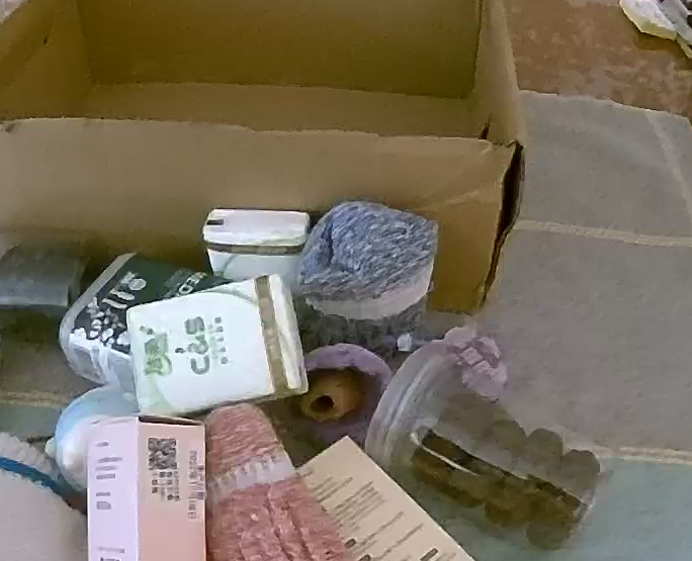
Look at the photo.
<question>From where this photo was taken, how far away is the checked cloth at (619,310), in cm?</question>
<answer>Around 38.0 centimetres.</answer>
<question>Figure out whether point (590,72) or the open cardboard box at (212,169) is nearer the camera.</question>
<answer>The open cardboard box at (212,169).</answer>
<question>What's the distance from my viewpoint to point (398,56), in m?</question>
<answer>Around 0.501 metres.</answer>
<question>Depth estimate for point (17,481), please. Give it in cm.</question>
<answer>Around 26.5 centimetres.</answer>
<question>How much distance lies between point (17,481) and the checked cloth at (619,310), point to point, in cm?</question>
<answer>Around 30.1 centimetres.</answer>
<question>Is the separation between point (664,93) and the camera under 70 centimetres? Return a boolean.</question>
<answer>True</answer>
